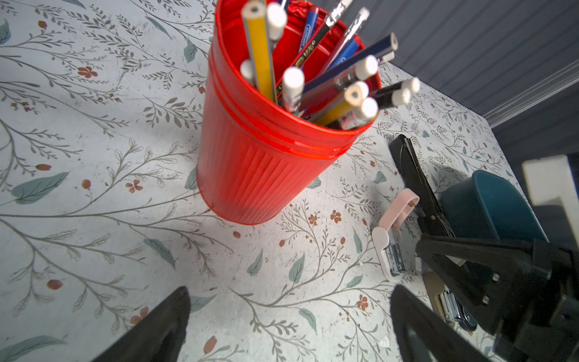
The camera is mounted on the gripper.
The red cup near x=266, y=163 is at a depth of 11.3 cm.
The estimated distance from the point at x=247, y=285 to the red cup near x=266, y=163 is 13.2 cm.
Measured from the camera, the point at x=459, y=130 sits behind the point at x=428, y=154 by 12.1 cm.
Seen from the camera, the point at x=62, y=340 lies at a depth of 13.4 cm.
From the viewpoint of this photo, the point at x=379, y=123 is 40.3 cm away.
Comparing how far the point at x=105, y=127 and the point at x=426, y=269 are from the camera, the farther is the point at x=426, y=269.
